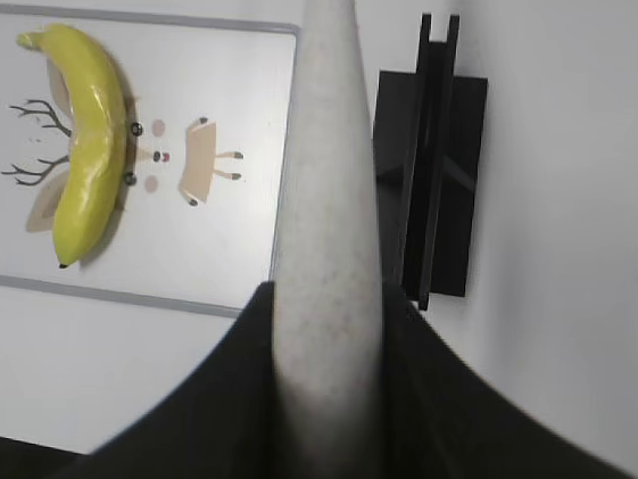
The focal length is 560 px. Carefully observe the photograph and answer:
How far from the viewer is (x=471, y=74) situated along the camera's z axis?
0.398 meters

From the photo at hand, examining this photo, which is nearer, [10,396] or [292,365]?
[292,365]

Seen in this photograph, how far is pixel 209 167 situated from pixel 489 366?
0.828 ft

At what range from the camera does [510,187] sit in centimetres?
39.6

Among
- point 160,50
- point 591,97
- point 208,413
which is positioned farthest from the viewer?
point 160,50

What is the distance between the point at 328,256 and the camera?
0.320ft

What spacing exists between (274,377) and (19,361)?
439mm

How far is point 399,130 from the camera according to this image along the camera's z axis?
1.324ft

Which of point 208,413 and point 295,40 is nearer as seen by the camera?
point 208,413

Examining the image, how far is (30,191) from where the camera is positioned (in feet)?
1.479

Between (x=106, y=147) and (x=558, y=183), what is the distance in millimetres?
326

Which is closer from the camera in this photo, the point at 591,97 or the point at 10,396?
the point at 591,97

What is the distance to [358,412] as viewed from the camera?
3.68 inches

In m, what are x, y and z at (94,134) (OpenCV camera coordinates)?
(-0.163, -0.077, 0.411)

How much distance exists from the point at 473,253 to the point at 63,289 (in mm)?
318

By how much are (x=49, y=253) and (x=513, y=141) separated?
1.198 feet

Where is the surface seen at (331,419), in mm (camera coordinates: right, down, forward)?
(2, 29, 92)

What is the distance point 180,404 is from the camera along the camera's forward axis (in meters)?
0.077

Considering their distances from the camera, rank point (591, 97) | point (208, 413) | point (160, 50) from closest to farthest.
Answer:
point (208, 413), point (591, 97), point (160, 50)

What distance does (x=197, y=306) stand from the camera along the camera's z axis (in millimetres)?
433

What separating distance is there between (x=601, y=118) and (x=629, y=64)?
0.139ft

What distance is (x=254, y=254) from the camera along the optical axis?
42.2 centimetres

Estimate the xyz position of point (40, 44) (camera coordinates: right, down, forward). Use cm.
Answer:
(-21.3, -14.9, 43.0)
